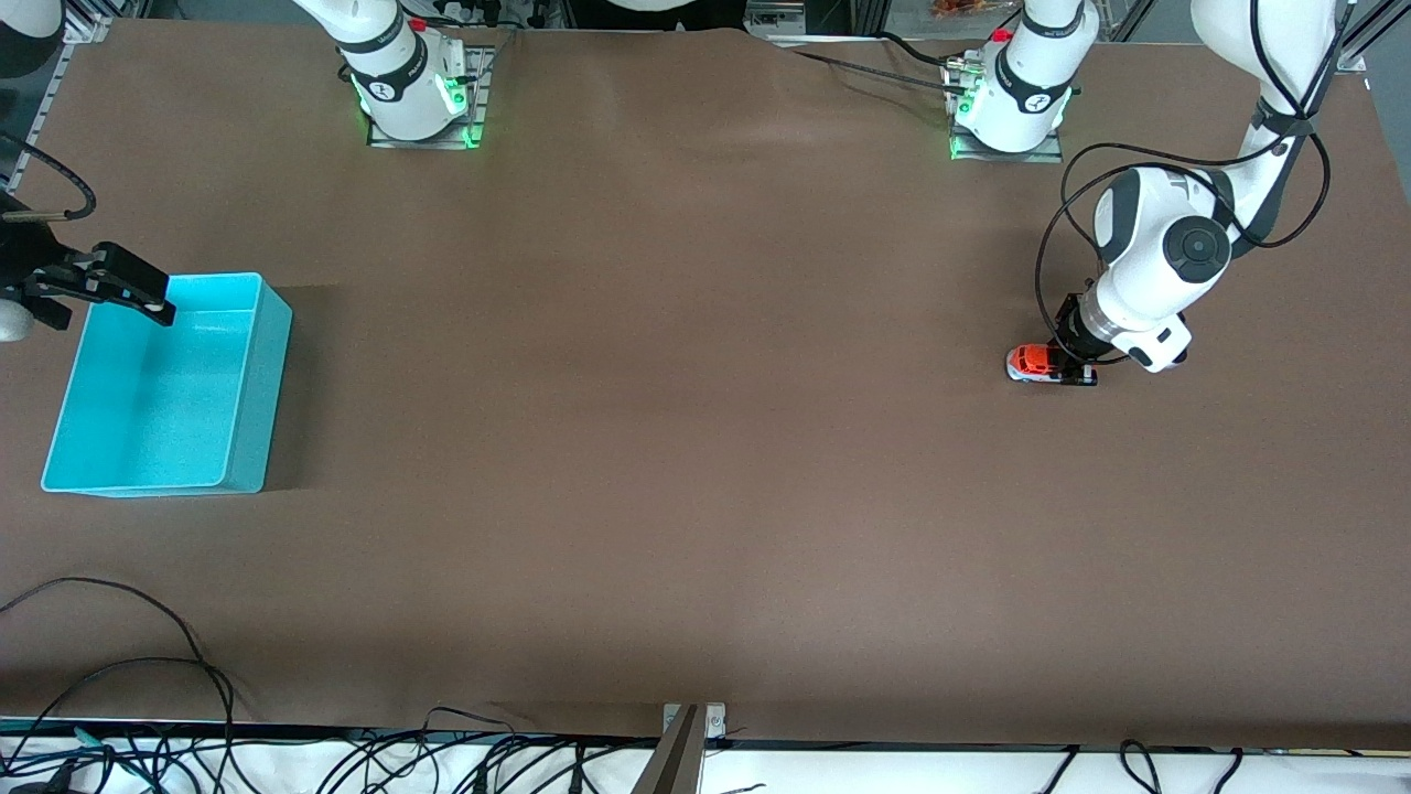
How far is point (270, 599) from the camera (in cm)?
101.2
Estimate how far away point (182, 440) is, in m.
1.084
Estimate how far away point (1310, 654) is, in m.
0.993
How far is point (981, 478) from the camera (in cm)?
106.6
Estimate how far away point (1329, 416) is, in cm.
109.9
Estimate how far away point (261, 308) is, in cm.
107.8
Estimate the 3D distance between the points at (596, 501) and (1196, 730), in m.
0.870
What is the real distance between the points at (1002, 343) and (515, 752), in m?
0.927
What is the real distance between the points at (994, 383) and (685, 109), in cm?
69.9
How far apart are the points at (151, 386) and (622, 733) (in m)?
0.891
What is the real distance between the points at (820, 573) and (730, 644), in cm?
16.1
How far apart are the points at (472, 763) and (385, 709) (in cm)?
14.0
